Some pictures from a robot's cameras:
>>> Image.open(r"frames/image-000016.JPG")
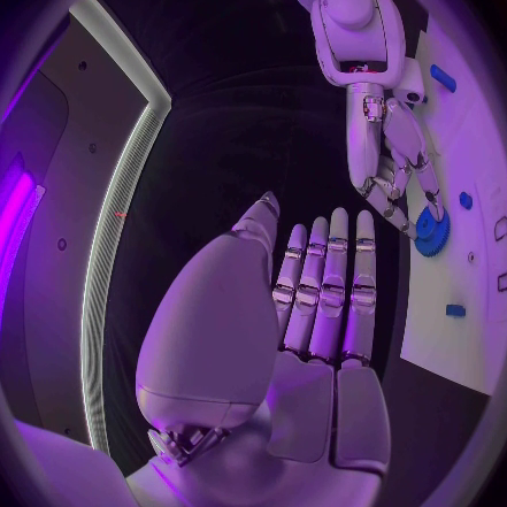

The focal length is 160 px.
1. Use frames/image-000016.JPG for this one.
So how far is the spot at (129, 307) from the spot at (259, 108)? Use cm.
Approx. 130.4 cm.
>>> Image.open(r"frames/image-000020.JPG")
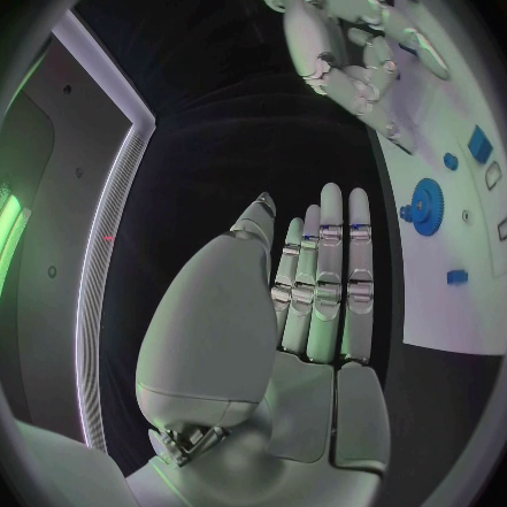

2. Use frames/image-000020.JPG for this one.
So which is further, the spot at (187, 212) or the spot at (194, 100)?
The spot at (194, 100).
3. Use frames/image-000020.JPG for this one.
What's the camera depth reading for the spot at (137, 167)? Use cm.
Approx. 113.3 cm.
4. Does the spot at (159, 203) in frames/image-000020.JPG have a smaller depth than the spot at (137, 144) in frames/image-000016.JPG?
Yes.
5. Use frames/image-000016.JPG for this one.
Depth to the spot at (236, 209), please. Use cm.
Approx. 71.1 cm.
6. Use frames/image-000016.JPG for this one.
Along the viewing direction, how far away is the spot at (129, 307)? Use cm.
Approx. 78.0 cm.
